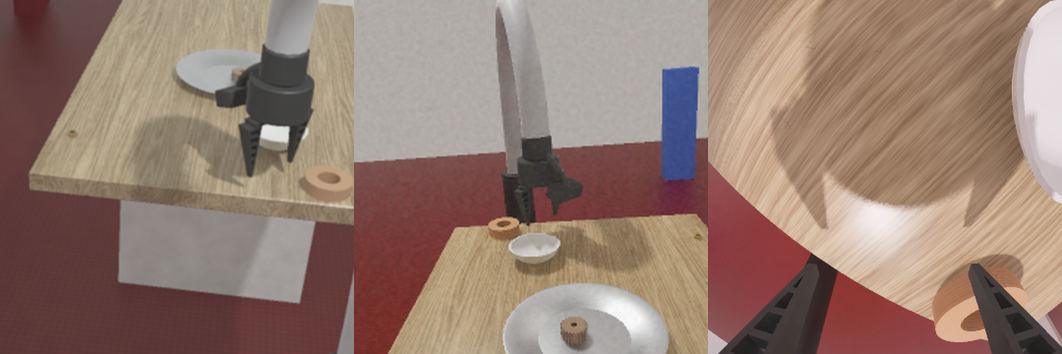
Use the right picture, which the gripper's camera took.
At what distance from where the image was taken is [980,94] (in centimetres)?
8.2

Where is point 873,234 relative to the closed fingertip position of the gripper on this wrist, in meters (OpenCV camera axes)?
(-0.010, -0.013, 0.019)

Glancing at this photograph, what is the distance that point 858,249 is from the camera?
110 millimetres

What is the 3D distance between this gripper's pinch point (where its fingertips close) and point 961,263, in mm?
49

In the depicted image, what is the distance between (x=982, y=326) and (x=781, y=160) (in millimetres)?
167

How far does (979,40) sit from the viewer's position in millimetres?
73

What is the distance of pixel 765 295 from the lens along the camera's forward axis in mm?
1450

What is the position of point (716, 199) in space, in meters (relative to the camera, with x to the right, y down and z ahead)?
(-1.172, 0.152, 1.145)

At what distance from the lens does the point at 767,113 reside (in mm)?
87

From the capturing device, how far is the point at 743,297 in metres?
1.50

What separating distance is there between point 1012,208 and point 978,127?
4.9 centimetres

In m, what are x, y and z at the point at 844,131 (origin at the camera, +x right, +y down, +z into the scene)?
(-0.018, -0.020, 0.089)

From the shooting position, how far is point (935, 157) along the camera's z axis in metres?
0.09

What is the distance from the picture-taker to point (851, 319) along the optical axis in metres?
1.48

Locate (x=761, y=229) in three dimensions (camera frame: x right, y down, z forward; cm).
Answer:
(-81.0, 34.3, 120.2)

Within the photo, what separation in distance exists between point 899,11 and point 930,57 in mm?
25

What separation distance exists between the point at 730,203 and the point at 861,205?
4.845 ft

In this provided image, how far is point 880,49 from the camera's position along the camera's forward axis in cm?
7.7

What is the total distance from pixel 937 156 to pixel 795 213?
3.02 inches

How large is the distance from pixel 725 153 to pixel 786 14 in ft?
0.26
